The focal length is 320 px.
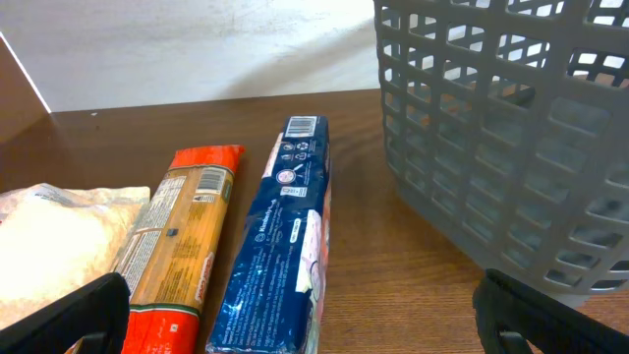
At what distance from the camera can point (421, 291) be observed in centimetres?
26.5

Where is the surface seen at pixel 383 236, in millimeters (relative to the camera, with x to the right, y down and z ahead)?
(67, 58, 316)

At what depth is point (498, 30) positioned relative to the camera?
0.521 ft

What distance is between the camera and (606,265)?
181 millimetres

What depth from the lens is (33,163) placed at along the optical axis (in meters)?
0.489

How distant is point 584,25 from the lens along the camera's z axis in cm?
12.7

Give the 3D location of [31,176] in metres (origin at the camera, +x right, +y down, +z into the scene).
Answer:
(-0.414, -0.002, 0.461)

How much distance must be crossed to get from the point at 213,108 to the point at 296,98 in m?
0.154

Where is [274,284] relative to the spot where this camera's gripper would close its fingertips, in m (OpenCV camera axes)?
(-0.024, 0.032, 0.102)

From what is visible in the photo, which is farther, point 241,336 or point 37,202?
point 37,202

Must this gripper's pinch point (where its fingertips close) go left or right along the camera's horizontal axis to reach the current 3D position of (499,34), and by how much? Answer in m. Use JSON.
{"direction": "right", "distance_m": 0.094}

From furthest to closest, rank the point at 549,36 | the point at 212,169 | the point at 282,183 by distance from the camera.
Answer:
the point at 212,169 > the point at 282,183 > the point at 549,36

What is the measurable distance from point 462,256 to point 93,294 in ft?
0.942

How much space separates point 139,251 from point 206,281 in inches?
2.80

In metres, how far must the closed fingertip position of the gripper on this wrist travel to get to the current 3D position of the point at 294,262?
0.118

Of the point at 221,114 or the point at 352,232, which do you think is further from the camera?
the point at 221,114

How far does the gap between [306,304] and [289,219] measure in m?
0.072

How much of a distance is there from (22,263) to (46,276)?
0.026 meters

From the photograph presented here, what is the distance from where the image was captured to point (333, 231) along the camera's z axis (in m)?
0.327

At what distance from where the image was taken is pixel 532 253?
0.687 feet

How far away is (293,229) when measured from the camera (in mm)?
236

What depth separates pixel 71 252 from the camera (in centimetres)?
28.2

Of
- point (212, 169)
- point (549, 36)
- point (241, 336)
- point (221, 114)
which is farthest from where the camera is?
point (221, 114)

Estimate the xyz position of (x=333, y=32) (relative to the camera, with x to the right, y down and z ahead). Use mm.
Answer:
(31, -249, 547)

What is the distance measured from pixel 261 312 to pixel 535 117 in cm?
18.1

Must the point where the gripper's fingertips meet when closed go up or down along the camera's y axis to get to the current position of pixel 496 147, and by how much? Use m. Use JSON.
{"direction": "up", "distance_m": 0.053}

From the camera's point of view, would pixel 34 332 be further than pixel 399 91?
No
